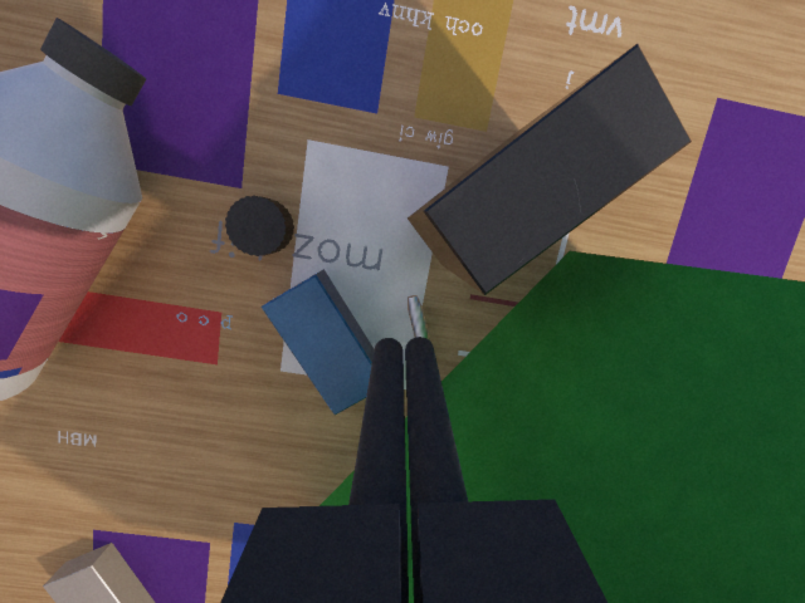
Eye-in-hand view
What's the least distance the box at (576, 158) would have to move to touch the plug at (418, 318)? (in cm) approximately 2 centimetres
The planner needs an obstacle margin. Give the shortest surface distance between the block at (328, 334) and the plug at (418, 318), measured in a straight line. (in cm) approximately 2 centimetres
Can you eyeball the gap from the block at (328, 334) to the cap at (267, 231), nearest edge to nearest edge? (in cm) approximately 2 centimetres
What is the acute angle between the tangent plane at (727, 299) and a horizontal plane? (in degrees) approximately 90°
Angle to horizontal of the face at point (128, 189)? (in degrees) approximately 84°
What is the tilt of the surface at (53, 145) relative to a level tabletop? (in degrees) approximately 50°
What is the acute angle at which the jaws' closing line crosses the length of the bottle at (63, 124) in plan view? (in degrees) approximately 52°
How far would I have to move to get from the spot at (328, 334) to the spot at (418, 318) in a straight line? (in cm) approximately 5 centimetres
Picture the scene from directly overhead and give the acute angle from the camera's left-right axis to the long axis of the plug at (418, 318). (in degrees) approximately 76°
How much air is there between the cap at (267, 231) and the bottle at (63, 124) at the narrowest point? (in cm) approximately 4 centimetres
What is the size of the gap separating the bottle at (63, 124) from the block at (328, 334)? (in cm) approximately 7 centimetres
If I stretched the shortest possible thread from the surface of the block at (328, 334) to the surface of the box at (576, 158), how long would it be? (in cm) approximately 5 centimetres
